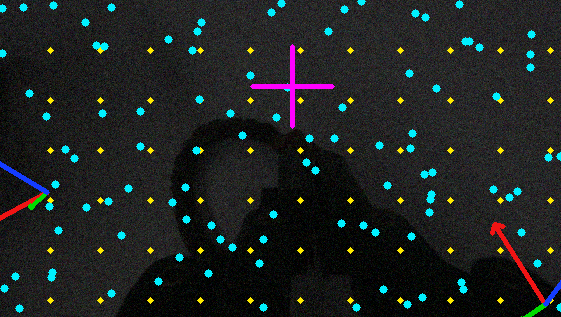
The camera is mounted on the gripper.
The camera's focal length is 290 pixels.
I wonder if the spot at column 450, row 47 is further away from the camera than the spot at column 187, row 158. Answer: yep
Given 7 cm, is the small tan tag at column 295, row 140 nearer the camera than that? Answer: nope
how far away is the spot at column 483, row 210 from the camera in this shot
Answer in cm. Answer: roughly 11.4 cm
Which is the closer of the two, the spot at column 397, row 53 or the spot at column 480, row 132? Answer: the spot at column 480, row 132
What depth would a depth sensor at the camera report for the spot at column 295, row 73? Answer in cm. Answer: roughly 14.8 cm
